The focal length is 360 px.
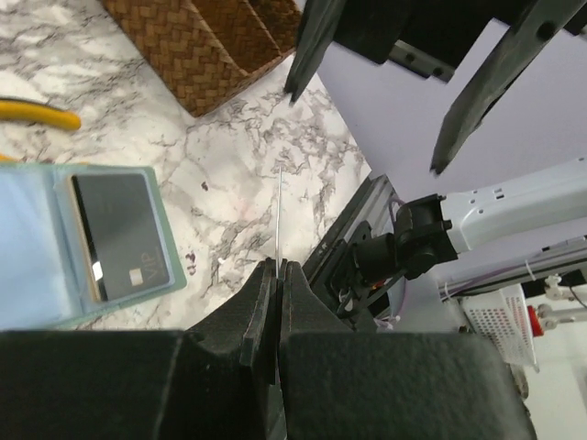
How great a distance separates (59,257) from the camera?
0.713ft

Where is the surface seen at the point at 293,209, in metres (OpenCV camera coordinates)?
(-0.005, -0.019, 0.465)

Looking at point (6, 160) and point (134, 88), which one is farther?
point (134, 88)

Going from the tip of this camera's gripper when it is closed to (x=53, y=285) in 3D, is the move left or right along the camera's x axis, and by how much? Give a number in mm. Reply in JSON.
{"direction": "left", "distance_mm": 138}

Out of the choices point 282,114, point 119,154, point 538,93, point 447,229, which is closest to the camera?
point 119,154

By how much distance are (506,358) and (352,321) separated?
2.179ft

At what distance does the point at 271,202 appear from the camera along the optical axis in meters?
0.43

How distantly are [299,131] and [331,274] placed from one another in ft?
0.76

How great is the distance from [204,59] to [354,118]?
1.529 ft

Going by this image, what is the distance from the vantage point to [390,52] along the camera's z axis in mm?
228

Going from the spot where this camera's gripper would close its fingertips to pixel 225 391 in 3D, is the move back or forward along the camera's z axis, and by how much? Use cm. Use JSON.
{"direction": "back", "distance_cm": 9.7}

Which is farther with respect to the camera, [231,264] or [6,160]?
[231,264]

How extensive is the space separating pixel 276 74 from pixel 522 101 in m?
0.44

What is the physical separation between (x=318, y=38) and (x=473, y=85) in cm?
8.5

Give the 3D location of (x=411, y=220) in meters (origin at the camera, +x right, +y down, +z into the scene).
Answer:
(0.148, -0.005, 0.464)

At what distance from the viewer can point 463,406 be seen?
0.03 metres

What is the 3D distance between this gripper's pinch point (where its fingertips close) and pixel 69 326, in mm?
154

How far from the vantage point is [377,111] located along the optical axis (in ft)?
2.38

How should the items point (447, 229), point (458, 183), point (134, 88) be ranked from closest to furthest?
1. point (134, 88)
2. point (447, 229)
3. point (458, 183)

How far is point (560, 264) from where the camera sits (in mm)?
688

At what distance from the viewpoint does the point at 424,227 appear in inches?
17.50

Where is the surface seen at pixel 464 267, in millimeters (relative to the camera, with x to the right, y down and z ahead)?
(373, 95, 794)

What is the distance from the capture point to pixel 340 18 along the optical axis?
0.728 feet

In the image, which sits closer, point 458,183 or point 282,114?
point 282,114

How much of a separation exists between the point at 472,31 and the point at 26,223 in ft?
0.94

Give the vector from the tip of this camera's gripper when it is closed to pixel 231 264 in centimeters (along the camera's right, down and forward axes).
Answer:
(-5.6, 2.0, 19.7)

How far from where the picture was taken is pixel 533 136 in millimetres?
648
